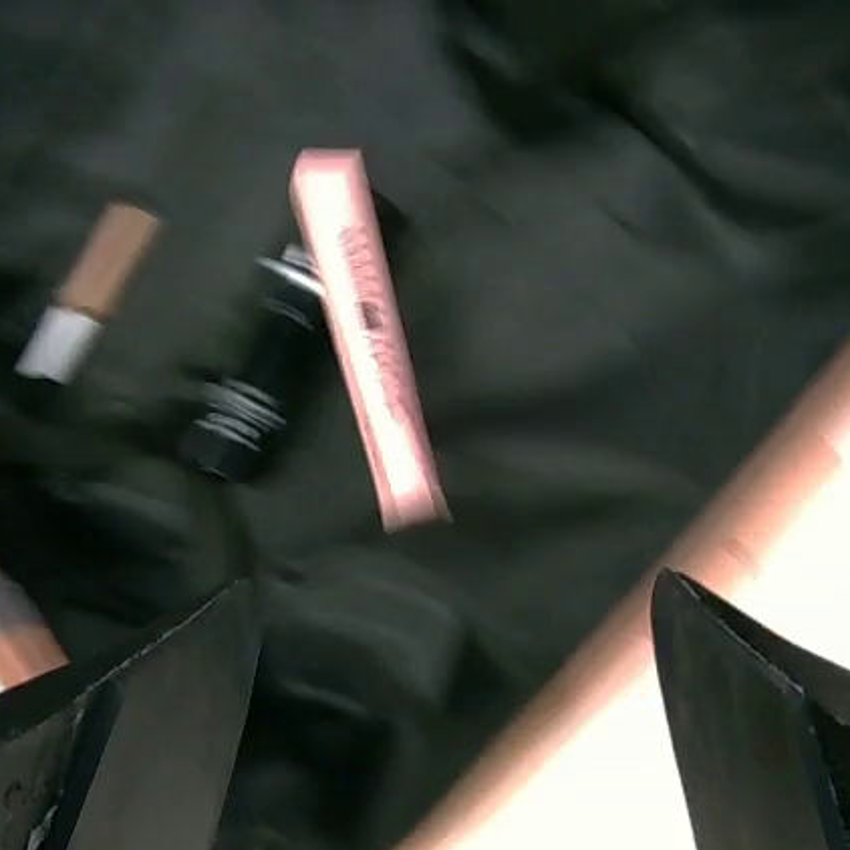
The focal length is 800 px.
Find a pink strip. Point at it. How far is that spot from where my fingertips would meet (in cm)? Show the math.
Where the fingertips would meet: pixel (455, 592), depth ≈ 14.9 cm
Pink strip: pixel (329, 180), depth ≈ 26.2 cm
Forward = object depth - fingertip depth = 26.2 - 14.9 = 11.3 cm
Right of the fingertips ≈ -4.6 cm
Down from the fingertips ≈ -12.1 cm
Distance = √(forward² + right² + down²) = √(11.3² + (-4.6)² + (-12.1)²) = 17.2 cm
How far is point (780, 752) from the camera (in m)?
0.087
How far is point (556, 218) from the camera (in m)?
0.342
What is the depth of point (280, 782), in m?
0.303
